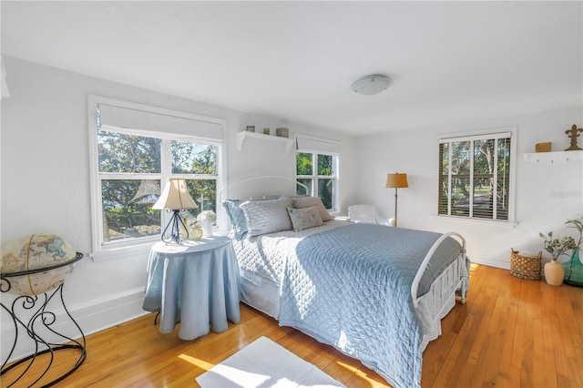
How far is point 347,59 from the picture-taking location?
6.37ft

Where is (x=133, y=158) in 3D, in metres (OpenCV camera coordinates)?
(-1.56, -0.36, 2.54)

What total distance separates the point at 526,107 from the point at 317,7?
341 centimetres

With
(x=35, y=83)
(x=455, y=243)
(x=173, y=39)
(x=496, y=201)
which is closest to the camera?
(x=173, y=39)

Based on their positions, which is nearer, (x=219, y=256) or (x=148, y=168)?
(x=219, y=256)

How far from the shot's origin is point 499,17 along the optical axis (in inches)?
57.2

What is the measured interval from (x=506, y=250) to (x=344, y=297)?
3.38 metres

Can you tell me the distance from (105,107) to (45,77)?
411 mm

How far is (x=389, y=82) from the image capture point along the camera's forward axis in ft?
7.43

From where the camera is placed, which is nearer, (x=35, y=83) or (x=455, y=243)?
(x=35, y=83)

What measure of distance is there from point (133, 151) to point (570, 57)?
12.4 feet

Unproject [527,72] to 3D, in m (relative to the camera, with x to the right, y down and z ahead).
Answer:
(2.02, -1.04, 2.20)

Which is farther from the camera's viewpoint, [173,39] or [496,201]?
[496,201]

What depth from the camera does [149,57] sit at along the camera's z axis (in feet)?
6.24

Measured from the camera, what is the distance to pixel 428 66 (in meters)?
2.08

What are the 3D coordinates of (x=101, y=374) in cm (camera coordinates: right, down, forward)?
(-130, 124, 176)

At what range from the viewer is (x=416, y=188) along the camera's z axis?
181 inches

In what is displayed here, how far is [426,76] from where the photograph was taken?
7.48 feet

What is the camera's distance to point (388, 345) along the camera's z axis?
1648mm

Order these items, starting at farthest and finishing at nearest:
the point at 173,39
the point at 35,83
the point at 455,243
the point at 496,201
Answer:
the point at 496,201, the point at 455,243, the point at 35,83, the point at 173,39

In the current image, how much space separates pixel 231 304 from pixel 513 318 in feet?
8.79

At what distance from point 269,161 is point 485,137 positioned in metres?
3.28

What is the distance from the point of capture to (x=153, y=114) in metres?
2.55
